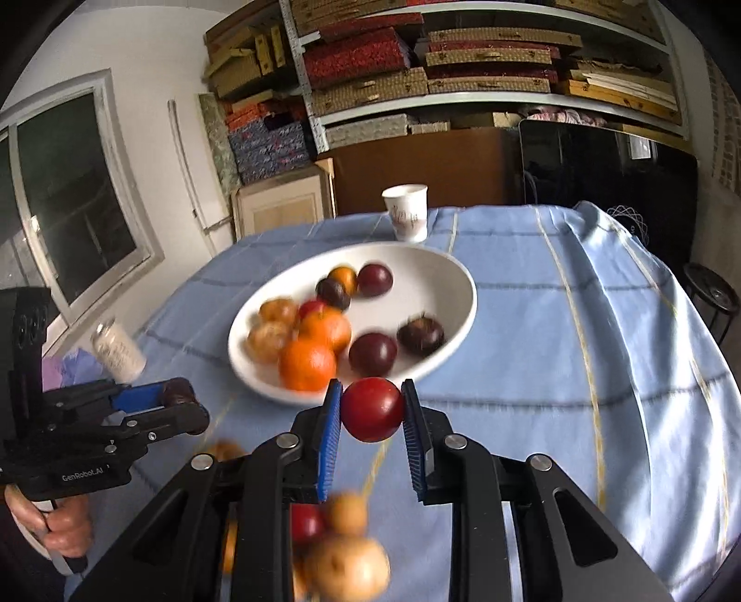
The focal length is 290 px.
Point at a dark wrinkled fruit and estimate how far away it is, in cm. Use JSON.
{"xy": [423, 335], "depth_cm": 22.7}
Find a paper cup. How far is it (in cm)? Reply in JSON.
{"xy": [405, 201], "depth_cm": 40.9}
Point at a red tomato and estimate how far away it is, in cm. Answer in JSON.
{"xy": [371, 406], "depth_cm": 10.8}
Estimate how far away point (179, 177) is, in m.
1.118
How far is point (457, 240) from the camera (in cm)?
42.9
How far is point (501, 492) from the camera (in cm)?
6.5
